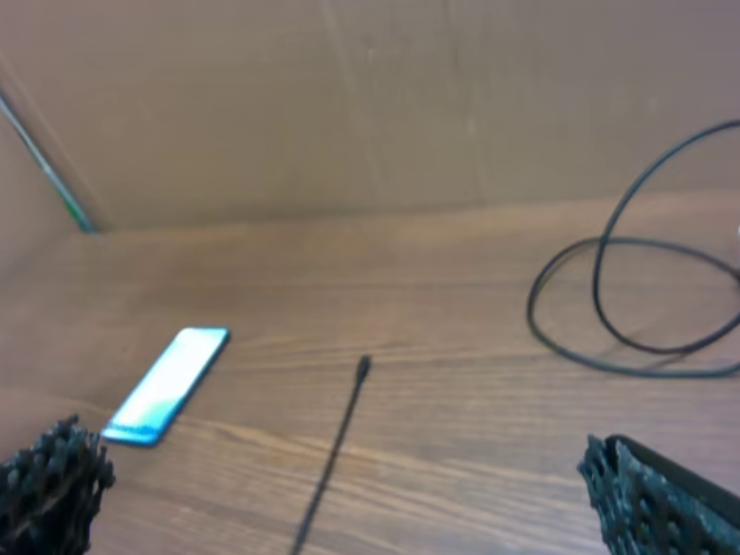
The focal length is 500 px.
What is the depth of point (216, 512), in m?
0.406
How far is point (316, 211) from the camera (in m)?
0.786
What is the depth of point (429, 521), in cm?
34.9
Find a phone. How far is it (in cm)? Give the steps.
Pixel: (137, 424)
Endpoints: (125, 442), (210, 328)
Apparent size = sqrt((210 - 125)**2 + (442 - 328)**2) = 142 px
True size ~ 15.7 cm
Depth = focal length * true size / apparent size = 500 * 15.7 / 142 = 55.3 cm
